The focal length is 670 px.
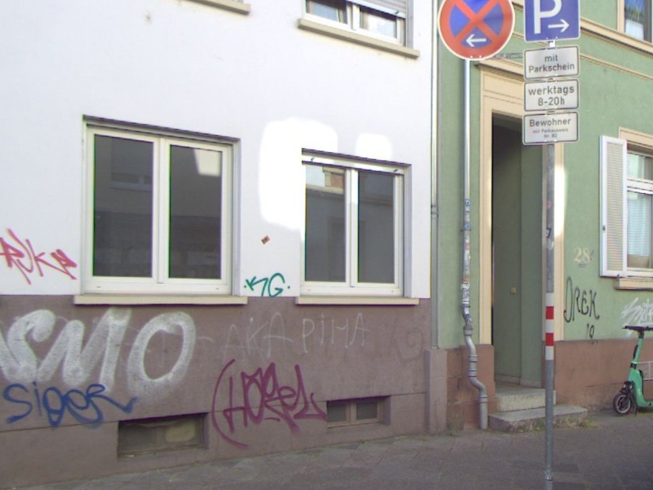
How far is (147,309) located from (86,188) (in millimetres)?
1099

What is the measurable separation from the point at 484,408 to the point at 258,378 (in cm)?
283

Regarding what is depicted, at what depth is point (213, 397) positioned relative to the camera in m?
6.11

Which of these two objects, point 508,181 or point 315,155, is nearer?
point 315,155

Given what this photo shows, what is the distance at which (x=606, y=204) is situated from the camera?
9.03 metres

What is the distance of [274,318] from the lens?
652 centimetres

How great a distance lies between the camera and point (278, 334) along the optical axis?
6.58 metres

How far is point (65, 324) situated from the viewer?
18.4 feet

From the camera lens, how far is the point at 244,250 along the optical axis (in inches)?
253

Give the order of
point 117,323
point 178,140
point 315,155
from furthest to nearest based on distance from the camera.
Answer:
point 315,155 → point 178,140 → point 117,323

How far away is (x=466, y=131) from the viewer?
7856mm

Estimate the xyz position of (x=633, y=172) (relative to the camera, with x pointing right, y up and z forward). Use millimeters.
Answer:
(4666, 1074, 9860)

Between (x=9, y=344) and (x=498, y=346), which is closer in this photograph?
(x=9, y=344)

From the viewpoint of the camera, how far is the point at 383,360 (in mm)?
7117

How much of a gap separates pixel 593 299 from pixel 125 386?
244 inches

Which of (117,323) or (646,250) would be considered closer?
(117,323)

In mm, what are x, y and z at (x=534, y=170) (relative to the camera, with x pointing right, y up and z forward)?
(2784, 967, 8814)

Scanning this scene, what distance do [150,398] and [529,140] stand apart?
3769 millimetres

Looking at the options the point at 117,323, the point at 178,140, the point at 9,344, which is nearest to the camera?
the point at 9,344

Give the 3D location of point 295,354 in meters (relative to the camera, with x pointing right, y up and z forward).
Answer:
(-0.29, -1.03, 6.59)

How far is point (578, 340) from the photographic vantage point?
28.3 ft

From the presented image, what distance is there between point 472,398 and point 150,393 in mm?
3613

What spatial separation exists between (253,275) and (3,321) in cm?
208
